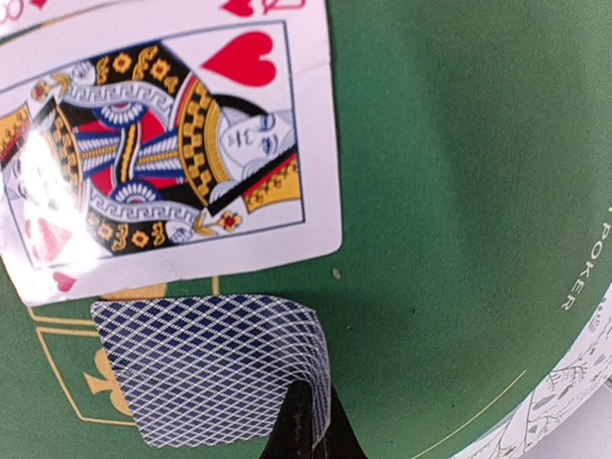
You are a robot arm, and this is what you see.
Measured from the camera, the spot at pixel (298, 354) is 9 centimeters away.
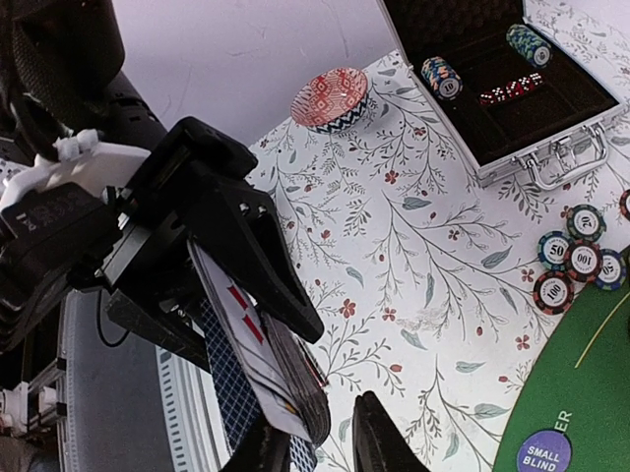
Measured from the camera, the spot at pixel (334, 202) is 42 centimeters away.
